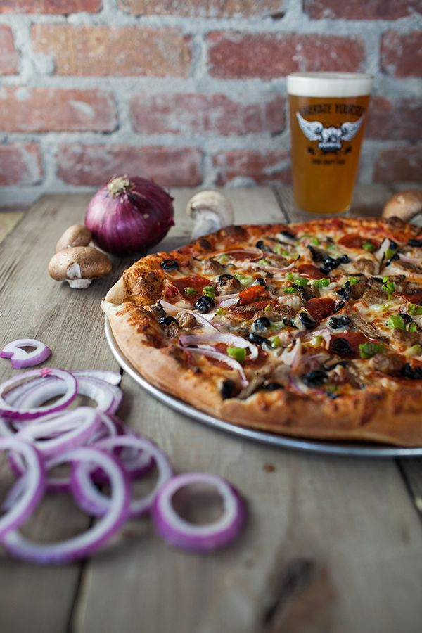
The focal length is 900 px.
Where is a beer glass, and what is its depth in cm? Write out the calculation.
Location: (326, 136)
Endpoints: (321, 213), (330, 72)
Apparent size = sqrt((330 - 321)**2 + (213 - 72)**2) = 141 px
Actual size ~ 13.8 cm
Distance from the camera = focal length * actual size / apparent size = 900 * 13.8 / 141 = 88.1 cm
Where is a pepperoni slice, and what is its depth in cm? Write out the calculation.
Location: (189, 283)
Endpoints: (166, 290), (209, 283)
Apparent size = sqrt((209 - 166)**2 + (290 - 283)**2) = 44 px
Actual size ~ 3.6 cm
Distance from the camera = focal length * actual size / apparent size = 900 * 3.6 / 44 = 73.6 cm
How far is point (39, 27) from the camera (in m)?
0.958
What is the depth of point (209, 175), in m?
1.058
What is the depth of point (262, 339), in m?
0.640
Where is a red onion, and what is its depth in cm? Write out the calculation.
Location: (200, 532)
Endpoints: (152, 513), (245, 518)
Apparent size = sqrt((245 - 152)**2 + (518 - 513)**2) = 93 px
Actual size ~ 5.4 cm
Distance from the camera = focal length * actual size / apparent size = 900 * 5.4 / 93 = 52.3 cm
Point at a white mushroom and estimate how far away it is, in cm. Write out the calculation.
Location: (79, 266)
Endpoints: (48, 268), (110, 263)
Apparent size = sqrt((110 - 48)**2 + (268 - 263)**2) = 62 px
Actual size ~ 5.2 cm
Distance from the camera = focal length * actual size / apparent size = 900 * 5.2 / 62 = 75.5 cm
